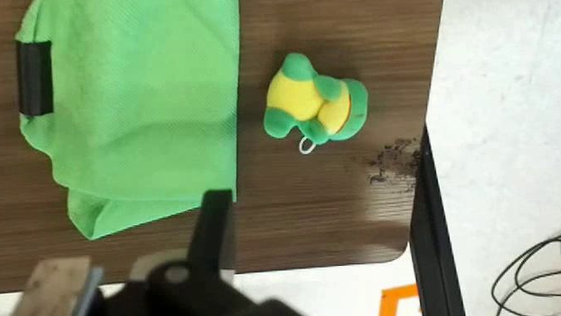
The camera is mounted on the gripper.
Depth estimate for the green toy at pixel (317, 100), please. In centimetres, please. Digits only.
37.8
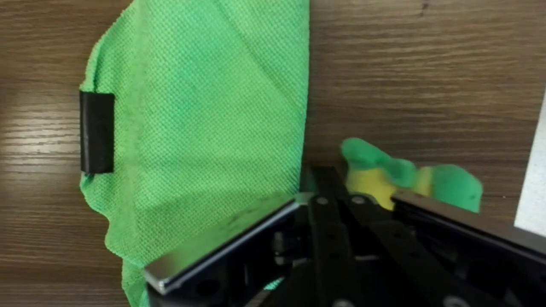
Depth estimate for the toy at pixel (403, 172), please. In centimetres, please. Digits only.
15.3
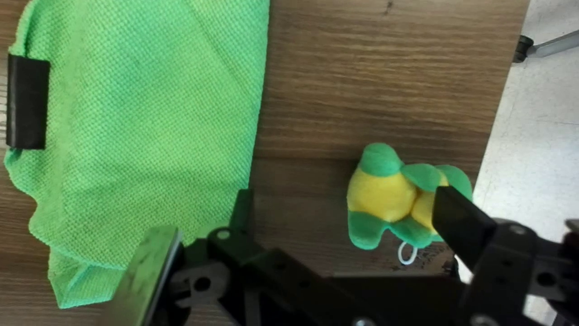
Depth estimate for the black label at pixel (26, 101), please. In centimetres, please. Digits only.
17.5
